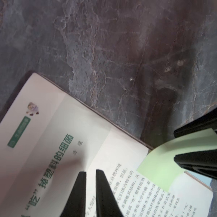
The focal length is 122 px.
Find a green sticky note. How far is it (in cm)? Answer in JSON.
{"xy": [161, 169], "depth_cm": 13.6}
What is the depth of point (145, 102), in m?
0.133
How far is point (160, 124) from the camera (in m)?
0.140
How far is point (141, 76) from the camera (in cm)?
13.0
